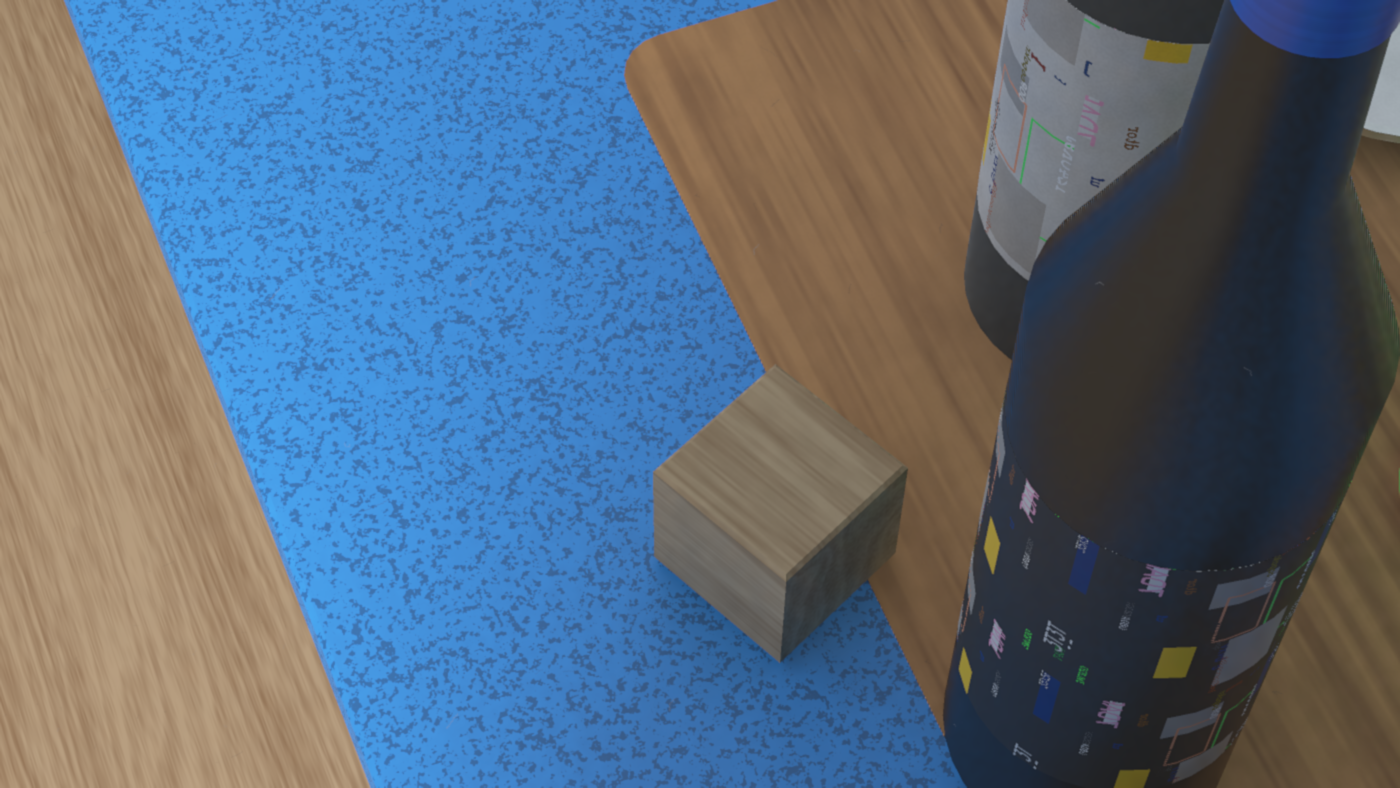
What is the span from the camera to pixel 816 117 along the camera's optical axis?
771 millimetres

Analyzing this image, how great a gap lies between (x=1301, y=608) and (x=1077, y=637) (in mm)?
153

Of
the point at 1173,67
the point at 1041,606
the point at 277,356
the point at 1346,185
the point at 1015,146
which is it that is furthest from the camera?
the point at 277,356

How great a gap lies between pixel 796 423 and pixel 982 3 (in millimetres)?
208

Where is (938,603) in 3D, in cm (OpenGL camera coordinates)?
(6.5, -5.7, -67.6)

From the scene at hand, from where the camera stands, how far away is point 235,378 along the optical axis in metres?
0.716

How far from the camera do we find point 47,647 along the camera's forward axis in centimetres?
169.7

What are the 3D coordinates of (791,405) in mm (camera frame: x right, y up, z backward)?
(24, -3, -655)

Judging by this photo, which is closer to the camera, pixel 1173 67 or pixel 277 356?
pixel 1173 67

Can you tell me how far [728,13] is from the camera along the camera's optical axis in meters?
0.795

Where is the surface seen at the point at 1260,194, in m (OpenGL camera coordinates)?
(0.101, 0.036, -0.442)

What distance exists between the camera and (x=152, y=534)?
1.747 meters

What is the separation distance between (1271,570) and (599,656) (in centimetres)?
21.3

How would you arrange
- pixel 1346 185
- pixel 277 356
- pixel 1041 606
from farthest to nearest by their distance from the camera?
pixel 277 356
pixel 1041 606
pixel 1346 185

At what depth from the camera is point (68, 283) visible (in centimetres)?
186.6

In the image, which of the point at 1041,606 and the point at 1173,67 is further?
the point at 1173,67

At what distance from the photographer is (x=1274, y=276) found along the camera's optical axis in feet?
1.494

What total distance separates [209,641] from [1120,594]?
4.127ft

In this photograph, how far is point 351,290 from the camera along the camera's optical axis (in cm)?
73.4

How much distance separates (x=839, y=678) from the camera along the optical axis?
664 millimetres

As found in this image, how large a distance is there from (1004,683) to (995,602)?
2.7 centimetres

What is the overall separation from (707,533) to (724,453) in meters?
0.021

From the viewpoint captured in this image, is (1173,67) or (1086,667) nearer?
(1086,667)
